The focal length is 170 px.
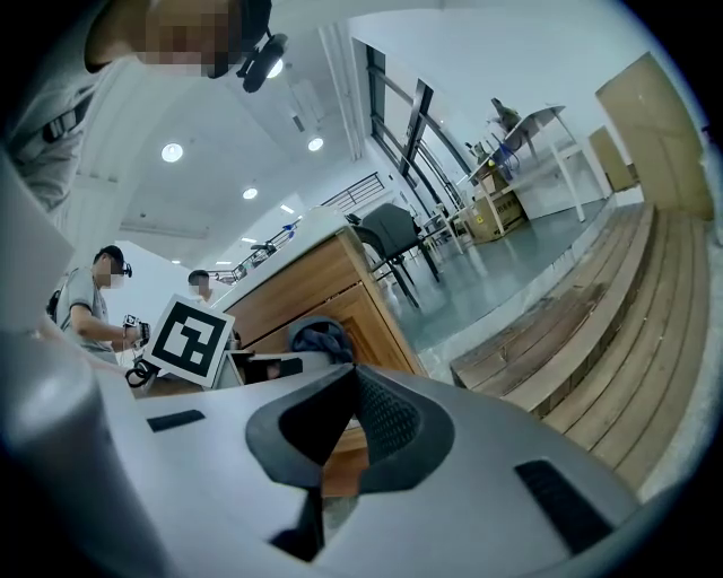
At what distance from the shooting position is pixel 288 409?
60 mm

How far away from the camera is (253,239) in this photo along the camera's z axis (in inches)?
242.05

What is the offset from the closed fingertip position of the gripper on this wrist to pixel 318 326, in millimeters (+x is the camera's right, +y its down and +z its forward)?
(-45, 4, 106)

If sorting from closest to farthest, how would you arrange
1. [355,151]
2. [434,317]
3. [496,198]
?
[434,317] → [496,198] → [355,151]

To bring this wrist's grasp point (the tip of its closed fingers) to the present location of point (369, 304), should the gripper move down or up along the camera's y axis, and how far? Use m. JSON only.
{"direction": "up", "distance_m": 0.024}

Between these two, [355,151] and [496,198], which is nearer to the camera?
[496,198]

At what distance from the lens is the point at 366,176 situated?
18.753ft

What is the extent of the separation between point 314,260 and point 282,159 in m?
6.688

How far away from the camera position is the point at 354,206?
5928 mm

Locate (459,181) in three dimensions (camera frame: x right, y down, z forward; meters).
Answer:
(1.978, -1.994, 2.777)

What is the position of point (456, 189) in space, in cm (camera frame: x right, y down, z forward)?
(202.6, -192.7, 297.1)

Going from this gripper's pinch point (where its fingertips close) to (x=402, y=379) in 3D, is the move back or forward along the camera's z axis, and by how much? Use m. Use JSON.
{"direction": "back", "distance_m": 0.029}

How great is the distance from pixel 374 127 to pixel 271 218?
496.1 centimetres

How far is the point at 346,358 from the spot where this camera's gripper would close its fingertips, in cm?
12.0

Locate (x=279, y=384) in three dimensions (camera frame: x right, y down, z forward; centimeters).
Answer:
(-3.9, 5.0, 7.3)

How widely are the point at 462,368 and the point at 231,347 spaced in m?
0.687

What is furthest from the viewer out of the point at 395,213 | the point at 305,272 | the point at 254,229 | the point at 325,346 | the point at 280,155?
the point at 254,229

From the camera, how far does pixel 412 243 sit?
1.367 metres

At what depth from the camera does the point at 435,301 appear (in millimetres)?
1026

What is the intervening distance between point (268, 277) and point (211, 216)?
7.386 metres

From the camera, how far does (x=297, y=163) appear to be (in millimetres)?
5282

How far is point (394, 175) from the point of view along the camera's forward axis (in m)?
4.780

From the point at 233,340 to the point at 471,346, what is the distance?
756 millimetres

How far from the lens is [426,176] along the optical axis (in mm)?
3727

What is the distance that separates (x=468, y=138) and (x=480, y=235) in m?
1.748

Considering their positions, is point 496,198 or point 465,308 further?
point 496,198

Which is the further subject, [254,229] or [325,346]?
[254,229]
